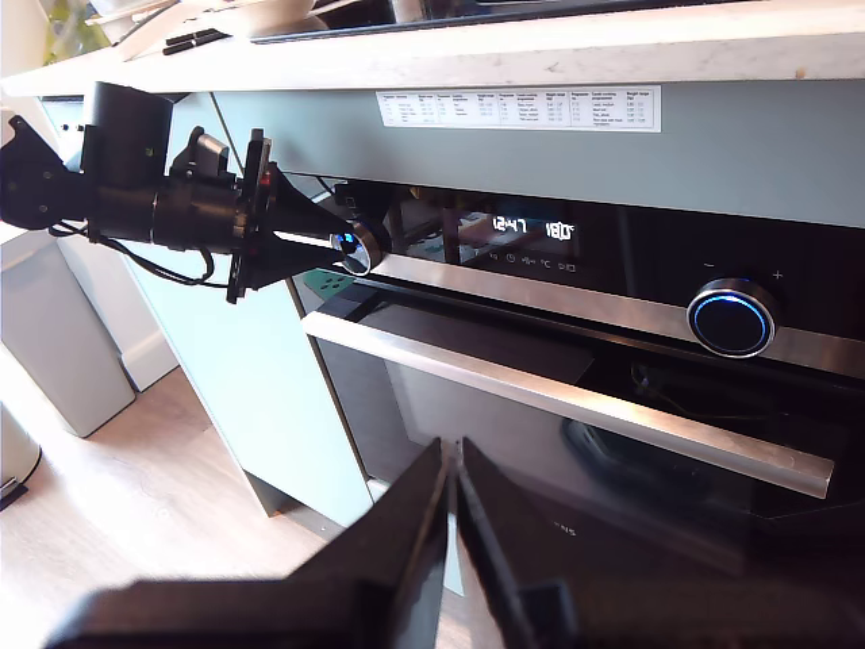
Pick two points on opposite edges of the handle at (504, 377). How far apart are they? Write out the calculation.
Real size ~ 53.0 cm
Edges: (309, 316), (829, 481)
Size in pixels = sqrt((829 - 309)**2 + (481 - 316)**2) = 546 px
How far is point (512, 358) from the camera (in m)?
0.587
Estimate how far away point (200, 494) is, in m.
1.506
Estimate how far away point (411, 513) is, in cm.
9.5
